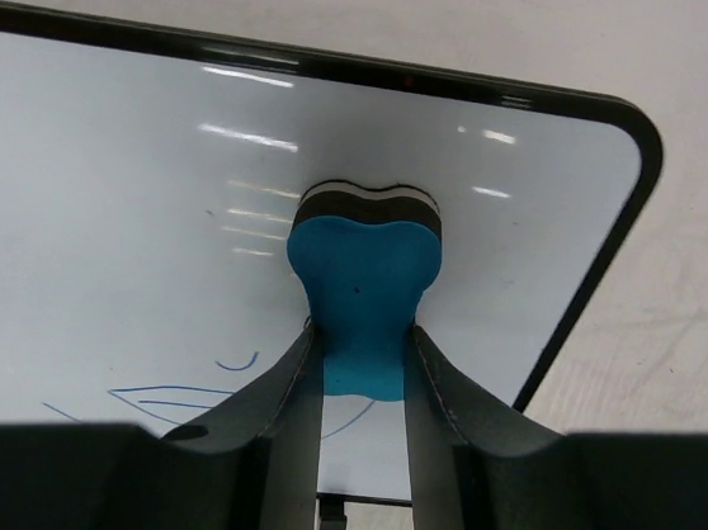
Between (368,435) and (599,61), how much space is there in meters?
0.235

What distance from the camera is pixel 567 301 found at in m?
0.157

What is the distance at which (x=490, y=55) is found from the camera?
27.1 cm

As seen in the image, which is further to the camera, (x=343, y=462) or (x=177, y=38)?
(x=343, y=462)

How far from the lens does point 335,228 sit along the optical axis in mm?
130

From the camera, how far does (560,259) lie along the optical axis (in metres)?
0.147

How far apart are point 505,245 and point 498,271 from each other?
10 mm

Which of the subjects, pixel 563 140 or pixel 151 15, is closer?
pixel 563 140

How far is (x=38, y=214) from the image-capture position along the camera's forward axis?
15.1cm

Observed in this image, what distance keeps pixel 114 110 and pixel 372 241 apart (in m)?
0.073

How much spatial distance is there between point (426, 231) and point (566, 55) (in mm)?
204

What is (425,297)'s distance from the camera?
164 millimetres

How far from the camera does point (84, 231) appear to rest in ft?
0.504

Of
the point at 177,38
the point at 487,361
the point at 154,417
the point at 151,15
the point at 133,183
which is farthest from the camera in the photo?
the point at 151,15

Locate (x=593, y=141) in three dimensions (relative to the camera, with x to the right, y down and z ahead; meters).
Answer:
(0.061, -0.031, 0.124)

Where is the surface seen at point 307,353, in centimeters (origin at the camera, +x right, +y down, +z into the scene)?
(-1.1, 2.1, 11.8)

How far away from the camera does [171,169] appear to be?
0.138 metres

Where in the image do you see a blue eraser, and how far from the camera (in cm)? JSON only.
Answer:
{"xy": [364, 269], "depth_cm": 13.6}
